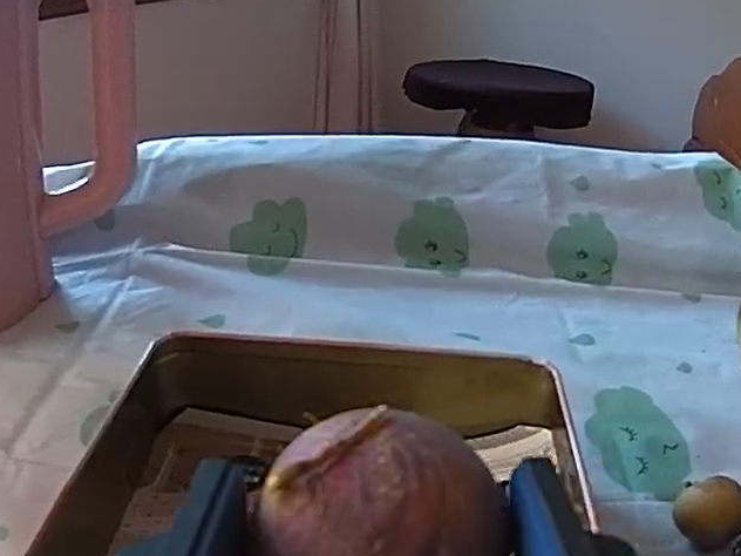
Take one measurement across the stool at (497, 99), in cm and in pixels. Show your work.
Real size ~ 57.6 cm
Opposite edges: (402, 90), (592, 108)
Apparent size = sqrt((592 - 402)**2 + (108 - 90)**2) = 191 px
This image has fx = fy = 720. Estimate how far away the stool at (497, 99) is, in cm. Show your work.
Distance = focal length * real size / apparent size = 720 * 57.6 / 191 = 217.1 cm
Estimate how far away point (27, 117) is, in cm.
33.4
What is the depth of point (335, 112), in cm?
239.0
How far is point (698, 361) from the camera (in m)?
0.344
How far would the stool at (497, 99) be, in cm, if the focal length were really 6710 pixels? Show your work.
Distance = focal length * real size / apparent size = 6710 * 57.6 / 191 = 2023.5 cm
